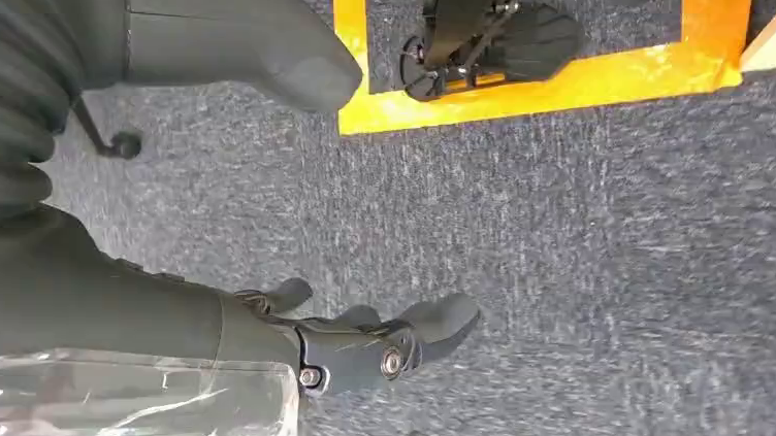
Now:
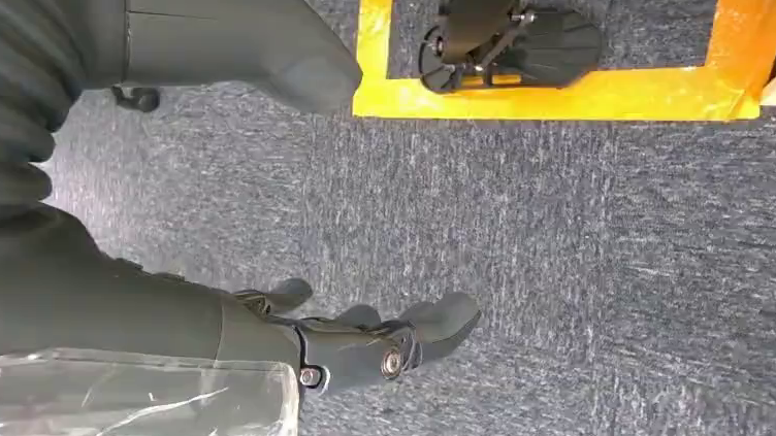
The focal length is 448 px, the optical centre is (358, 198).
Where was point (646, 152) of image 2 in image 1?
[638, 131]
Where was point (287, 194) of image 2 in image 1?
[282, 222]
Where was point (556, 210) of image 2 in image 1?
[558, 201]
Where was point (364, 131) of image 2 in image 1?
[354, 148]
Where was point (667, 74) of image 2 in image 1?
[645, 54]
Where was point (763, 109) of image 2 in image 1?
[744, 75]
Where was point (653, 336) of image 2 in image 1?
[675, 314]
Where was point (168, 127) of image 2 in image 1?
[153, 171]
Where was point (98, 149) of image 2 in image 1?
[81, 204]
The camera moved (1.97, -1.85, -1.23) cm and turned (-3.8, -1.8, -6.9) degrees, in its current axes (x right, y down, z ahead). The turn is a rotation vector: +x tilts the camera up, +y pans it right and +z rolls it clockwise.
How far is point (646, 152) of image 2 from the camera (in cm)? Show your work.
In image 1: (638, 131)
Lens distortion: small
Corrected for the turn = (638, 131) rotated by (3.8, 1.8, 6.9) degrees = (669, 135)
Disparity in x = 669 - 646 = 23 px
Pixels from centre = 669 - 358 = 311 px
Depth = (focal length * move right - pixels from centre * move ahead) / disparity = (448 * 1.97 - 311 * (-1.23)) / 23 = (882.56 - (-382.53)) / 23 = 1265.09 / 23 = 55.0 cm
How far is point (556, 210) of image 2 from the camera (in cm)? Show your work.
In image 1: (558, 201)
Lens distortion: small
Corrected for the turn = (558, 201) rotated by (3.8, 1.8, 6.9) degrees = (575, 196)
Disparity in x = 575 - 556 = 19 px
Pixels from centre = 575 - 358 = 217 px
Depth = (focal length * move right - pixels from centre * move ahead) / disparity = (448 * 1.97 - 217 * (-1.23)) / 19 = (882.56 - (-266.91)) / 19 = 1149.47 / 19 = 60.5 cm
